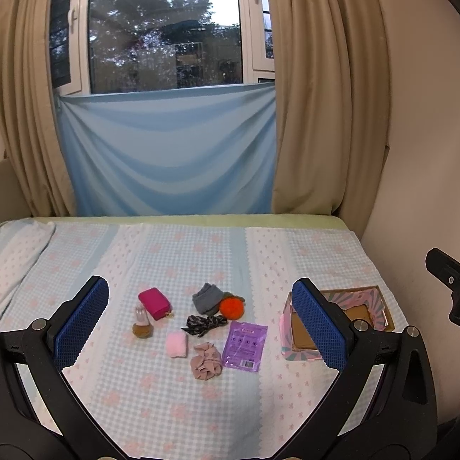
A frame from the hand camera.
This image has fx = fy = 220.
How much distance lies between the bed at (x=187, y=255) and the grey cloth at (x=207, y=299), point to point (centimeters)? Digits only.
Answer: 25.5
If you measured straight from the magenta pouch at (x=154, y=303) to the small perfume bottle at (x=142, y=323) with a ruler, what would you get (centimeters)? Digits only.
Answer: 7.0
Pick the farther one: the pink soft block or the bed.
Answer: bed
